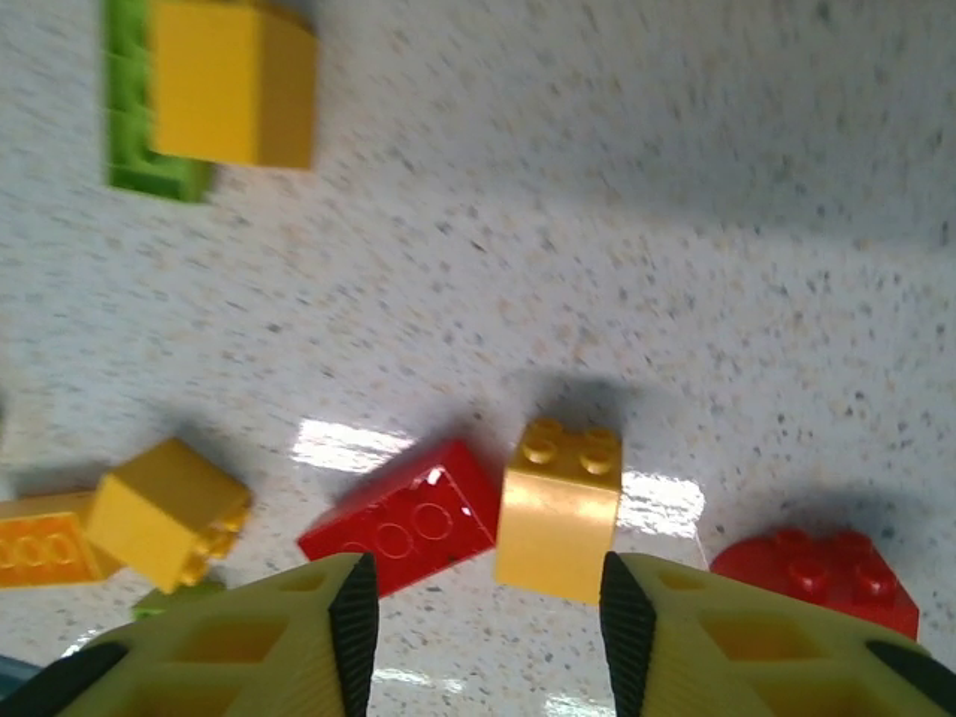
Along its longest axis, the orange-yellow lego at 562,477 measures 2 inches.
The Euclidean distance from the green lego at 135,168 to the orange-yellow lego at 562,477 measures 6 inches.
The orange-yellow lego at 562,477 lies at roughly 6 inches from the camera.
